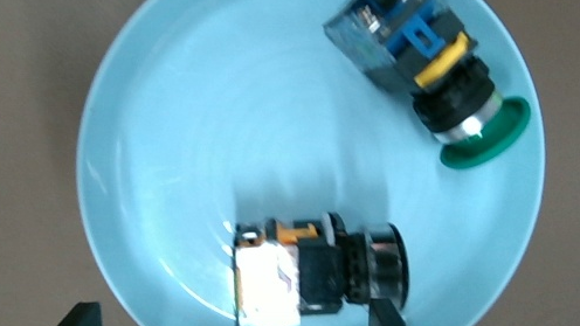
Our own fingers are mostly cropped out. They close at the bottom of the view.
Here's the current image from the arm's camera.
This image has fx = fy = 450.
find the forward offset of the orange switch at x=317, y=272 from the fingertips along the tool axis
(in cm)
roughly 0.7 cm
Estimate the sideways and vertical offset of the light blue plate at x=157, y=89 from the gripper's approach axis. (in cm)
3.4 cm left; 8.1 cm up
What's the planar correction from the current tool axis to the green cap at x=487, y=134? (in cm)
9.3 cm right; 6.3 cm up
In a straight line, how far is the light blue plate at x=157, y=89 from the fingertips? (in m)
roughly 0.092 m
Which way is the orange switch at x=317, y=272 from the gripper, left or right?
right
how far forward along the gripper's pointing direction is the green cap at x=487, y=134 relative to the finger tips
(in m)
roughly 0.011 m
